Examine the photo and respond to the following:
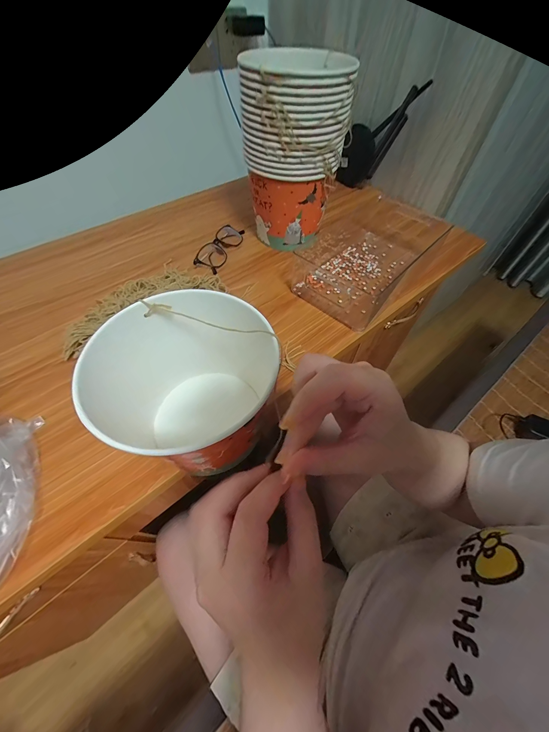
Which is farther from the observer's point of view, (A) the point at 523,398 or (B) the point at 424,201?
(A) the point at 523,398

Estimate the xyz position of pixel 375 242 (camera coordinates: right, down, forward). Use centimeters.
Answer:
(20.7, -25.4, 56.1)

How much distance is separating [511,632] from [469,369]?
1338 millimetres

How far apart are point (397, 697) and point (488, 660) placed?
0.272ft

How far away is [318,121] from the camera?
1.237 ft

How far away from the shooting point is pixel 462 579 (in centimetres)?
25.5

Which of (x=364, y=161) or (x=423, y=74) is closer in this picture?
(x=423, y=74)

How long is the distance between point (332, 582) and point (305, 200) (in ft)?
2.106

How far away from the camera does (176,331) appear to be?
0.988 ft

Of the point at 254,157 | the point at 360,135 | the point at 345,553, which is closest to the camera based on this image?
the point at 254,157

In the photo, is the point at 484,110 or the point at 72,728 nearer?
the point at 484,110

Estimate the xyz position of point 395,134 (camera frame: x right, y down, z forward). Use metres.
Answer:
(0.250, -0.479, 0.568)

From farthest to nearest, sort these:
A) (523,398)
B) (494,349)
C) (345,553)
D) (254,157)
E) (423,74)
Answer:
(494,349)
(523,398)
(423,74)
(345,553)
(254,157)

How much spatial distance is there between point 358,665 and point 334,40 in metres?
1.088

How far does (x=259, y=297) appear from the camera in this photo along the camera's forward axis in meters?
0.474

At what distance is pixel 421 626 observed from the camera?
260 millimetres

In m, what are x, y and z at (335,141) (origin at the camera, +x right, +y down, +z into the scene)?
(0.090, -0.332, 0.406)

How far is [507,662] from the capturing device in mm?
192

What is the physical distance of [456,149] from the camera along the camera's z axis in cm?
55.2

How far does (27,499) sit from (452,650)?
1.352 feet

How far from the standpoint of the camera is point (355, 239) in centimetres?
55.7

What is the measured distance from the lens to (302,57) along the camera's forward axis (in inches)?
16.95

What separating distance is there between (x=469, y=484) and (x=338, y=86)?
52.6 cm
